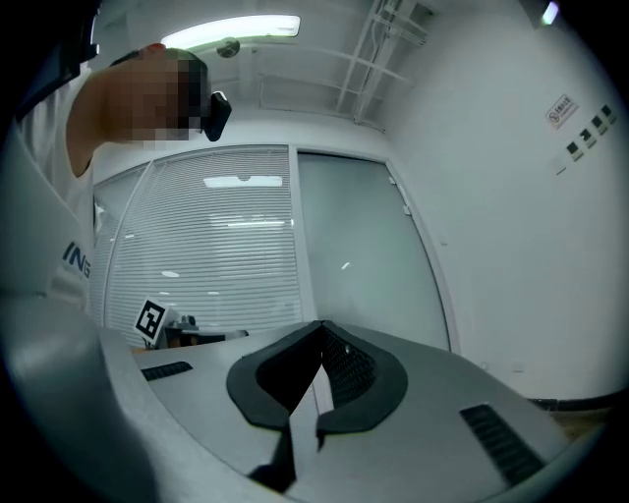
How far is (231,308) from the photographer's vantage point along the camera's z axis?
0.58m

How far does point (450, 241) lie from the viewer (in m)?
0.92

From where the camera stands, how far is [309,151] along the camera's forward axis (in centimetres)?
112.0

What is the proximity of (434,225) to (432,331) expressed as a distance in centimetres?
80.7

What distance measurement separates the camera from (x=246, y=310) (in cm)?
59.4

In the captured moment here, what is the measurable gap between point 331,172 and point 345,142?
432 millimetres

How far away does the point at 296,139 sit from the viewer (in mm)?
1105

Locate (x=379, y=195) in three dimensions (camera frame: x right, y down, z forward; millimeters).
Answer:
(513, -429, 1113)

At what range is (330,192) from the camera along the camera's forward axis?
3.386 ft

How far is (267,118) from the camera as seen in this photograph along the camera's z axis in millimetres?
1202

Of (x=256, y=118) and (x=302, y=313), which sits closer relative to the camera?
(x=302, y=313)

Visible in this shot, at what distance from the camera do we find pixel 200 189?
30.56 inches

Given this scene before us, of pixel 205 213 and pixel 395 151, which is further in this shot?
pixel 395 151

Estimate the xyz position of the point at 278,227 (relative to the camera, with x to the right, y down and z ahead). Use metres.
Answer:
(-0.203, -0.110, 0.775)

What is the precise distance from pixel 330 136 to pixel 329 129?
0.16 m

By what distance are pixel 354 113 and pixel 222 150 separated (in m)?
1.72

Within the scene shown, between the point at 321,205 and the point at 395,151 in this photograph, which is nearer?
the point at 321,205

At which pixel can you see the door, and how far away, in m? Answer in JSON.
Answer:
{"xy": [364, 246], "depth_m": 0.905}
